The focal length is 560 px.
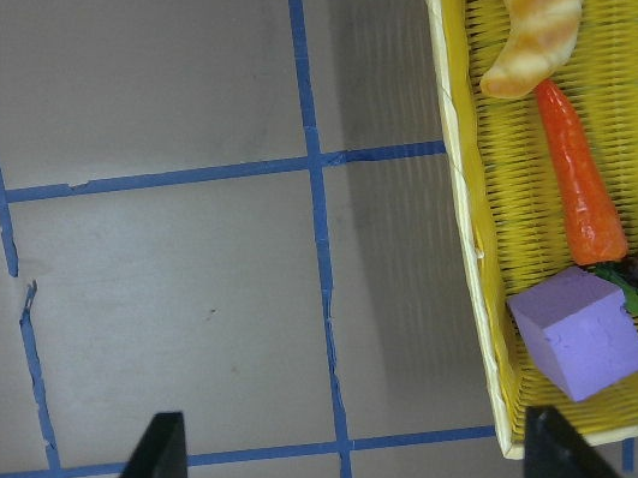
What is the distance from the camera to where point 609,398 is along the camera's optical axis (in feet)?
1.358

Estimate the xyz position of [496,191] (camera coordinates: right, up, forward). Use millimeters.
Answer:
(132, 35, 417)

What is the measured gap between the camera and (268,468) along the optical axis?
1.552 feet

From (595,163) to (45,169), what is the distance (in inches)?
15.86

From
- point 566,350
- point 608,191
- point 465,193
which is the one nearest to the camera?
point 465,193

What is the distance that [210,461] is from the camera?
47.1 centimetres

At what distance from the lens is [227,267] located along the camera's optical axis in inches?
17.10

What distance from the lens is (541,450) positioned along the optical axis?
0.451 ft

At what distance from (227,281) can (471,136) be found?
0.695ft

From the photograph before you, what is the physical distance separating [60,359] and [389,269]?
0.275 metres

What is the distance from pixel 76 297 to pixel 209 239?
11.7 cm

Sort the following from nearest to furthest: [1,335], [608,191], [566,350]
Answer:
[566,350] → [608,191] → [1,335]

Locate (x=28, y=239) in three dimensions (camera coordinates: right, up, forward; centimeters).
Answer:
(-22.5, 0.0, 42.8)

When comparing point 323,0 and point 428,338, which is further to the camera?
point 428,338

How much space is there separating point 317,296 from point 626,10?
0.305 meters

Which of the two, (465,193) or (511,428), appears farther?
(511,428)

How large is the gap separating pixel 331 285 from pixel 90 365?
206 mm

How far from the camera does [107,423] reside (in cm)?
46.3

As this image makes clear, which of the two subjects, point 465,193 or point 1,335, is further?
point 1,335

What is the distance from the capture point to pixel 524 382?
0.428 meters

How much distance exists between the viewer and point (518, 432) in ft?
1.284

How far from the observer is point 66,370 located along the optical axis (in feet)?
1.484

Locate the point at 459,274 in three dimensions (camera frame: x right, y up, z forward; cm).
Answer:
(10.9, -2.7, 43.8)
